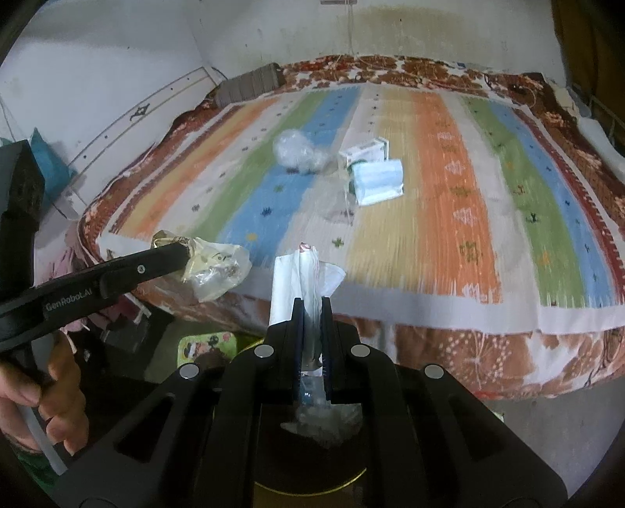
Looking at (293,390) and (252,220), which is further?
(252,220)

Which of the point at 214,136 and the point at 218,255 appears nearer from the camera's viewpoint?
the point at 218,255

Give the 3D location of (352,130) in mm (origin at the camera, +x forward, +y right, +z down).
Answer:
(543, 105, -290)

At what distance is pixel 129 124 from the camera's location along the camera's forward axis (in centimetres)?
84.2

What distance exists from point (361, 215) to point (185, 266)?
28.0 cm

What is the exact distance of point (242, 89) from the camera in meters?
1.012

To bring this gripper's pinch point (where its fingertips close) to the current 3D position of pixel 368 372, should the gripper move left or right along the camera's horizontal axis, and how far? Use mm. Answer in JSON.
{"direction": "right", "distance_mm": 18}

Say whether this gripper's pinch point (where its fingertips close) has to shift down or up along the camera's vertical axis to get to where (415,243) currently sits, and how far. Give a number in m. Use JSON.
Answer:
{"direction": "up", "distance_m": 0.042}

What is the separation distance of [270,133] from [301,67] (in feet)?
2.446

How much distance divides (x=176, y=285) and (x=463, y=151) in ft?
1.830

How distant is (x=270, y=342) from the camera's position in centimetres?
8.6

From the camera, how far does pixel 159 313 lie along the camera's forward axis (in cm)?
88.5

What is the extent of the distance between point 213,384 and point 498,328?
30.0 centimetres

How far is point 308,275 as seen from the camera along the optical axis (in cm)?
12.7

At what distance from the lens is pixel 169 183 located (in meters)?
0.602

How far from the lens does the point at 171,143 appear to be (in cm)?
85.8

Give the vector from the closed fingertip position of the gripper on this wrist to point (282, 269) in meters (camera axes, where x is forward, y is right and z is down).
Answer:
(0.020, -0.018, -0.023)

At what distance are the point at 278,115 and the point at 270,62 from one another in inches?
29.41

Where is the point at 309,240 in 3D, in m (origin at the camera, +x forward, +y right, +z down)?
(0.350, -0.001, -0.011)

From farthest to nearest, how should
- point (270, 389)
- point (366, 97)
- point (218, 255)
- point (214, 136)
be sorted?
point (214, 136), point (366, 97), point (218, 255), point (270, 389)

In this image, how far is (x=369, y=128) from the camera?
537mm

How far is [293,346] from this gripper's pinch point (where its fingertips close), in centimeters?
4.6

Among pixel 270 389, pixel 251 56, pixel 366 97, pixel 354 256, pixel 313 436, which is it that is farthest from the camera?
pixel 251 56

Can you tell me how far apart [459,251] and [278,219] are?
286 millimetres

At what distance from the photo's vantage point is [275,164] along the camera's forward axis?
516 millimetres

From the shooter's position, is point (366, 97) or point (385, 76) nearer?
point (366, 97)

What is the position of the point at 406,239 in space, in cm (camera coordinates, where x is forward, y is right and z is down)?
(31.6, 13.4, -1.1)
